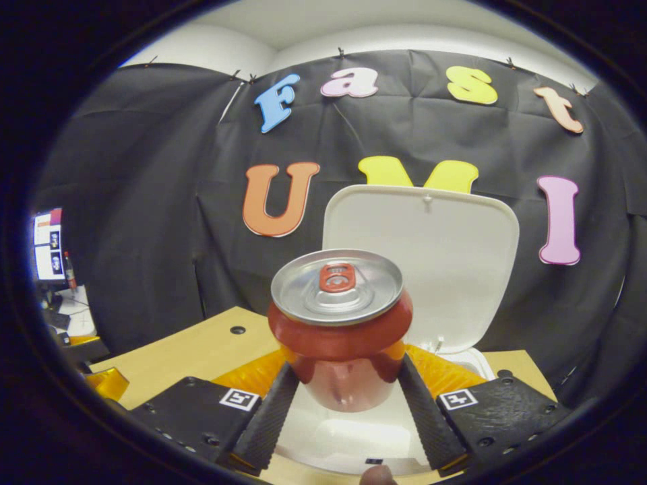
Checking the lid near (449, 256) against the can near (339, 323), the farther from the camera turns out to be the lid.
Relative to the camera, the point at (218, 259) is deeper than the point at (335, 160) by 0.215 metres.
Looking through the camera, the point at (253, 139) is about 0.810 metres away.
